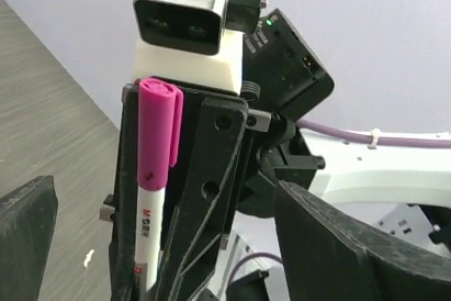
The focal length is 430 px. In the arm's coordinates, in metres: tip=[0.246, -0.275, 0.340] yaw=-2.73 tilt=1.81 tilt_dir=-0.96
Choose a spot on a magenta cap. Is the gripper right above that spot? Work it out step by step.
Magenta cap: pixel (161, 100)
Spot straight below the gripper: (161, 188)
Gap right in the picture ≈ -0.022 m
Gap up in the picture ≈ 0.002 m
Picture right, in the arm's axes = (cos(yaw), sin(yaw)) = (cos(-2.73), sin(-2.73)) = (-0.916, -0.400)
Picture up, in the arm's axes = (-sin(yaw), cos(yaw)) = (0.400, -0.916)
Move = gap right · picture right + gap up · picture up = -0.022 · (-0.916, -0.400) + 0.002 · (0.400, -0.916) = (0.021, 0.007) m
Target = tip + move = (0.246, -0.275) + (0.021, 0.007) = (0.267, -0.268) m
Distance to move = √(0.021² + 0.007²) = 0.022 m
Lined up (within 0.02 m)? 0.022 ≥ 0.02, so no
